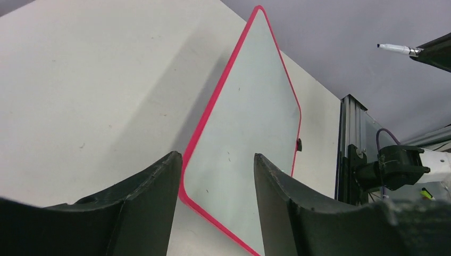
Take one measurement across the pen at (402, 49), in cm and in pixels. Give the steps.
Physical span ≈ 4.9 cm
Edge pixels: (377, 46), (418, 52)
Span in the image = sqrt((418 - 377)^2 + (52 - 46)^2) = 41 px
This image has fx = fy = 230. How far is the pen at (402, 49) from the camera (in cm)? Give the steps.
Distance from the camera = focal length * physical span / span in the image = 230 * 4.9 / 41 = 27.5 cm
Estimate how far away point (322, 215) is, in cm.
4.2
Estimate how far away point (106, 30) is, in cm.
41.5
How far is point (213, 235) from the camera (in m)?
0.363
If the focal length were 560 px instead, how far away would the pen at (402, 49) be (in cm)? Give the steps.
Distance from the camera = focal length * physical span / span in the image = 560 * 4.9 / 41 = 66.9 cm
